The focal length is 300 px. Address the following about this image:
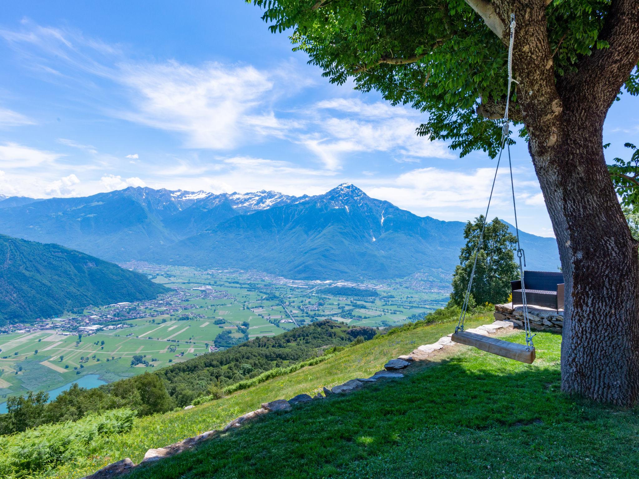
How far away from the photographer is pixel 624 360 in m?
4.56

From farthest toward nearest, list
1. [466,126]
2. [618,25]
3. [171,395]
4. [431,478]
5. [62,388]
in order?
[62,388] > [171,395] > [466,126] > [618,25] > [431,478]

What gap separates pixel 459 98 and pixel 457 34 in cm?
148

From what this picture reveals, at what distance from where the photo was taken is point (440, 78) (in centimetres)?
529

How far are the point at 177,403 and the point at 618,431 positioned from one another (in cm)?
2171

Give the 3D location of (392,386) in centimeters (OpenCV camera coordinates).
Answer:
(155, 314, 644)

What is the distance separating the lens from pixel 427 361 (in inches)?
320

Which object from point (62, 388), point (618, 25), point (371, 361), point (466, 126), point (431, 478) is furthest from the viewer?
point (62, 388)

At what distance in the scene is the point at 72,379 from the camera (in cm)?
5884

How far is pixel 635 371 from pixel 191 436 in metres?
7.63

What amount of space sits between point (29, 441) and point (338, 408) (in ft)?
20.5

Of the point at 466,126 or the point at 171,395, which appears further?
the point at 171,395

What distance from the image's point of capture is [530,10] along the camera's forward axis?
4.33 metres

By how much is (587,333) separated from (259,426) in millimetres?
5428

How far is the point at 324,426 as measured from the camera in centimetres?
466

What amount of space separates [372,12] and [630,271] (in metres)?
7.05

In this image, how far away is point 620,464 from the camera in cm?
325

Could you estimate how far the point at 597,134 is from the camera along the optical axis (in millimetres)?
4785

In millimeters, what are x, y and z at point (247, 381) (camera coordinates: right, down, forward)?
(-3323, 6553, 13891)

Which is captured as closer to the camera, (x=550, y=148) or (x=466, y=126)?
(x=550, y=148)

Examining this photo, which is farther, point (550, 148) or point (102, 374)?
point (102, 374)

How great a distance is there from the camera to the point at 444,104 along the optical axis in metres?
6.98

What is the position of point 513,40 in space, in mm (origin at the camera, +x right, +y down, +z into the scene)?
(2778, -2859, 4332)
